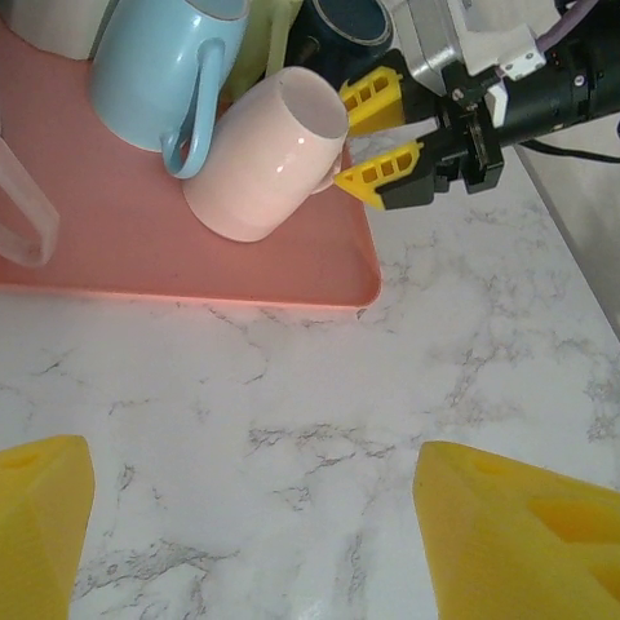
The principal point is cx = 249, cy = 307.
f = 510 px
Determine where the handle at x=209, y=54 lies with respect to the gripper's fingertips, reporting x, y, z in inches with camera axes x right, y down, z forward.
Answer: (-0.9, -6.8, 7.4)
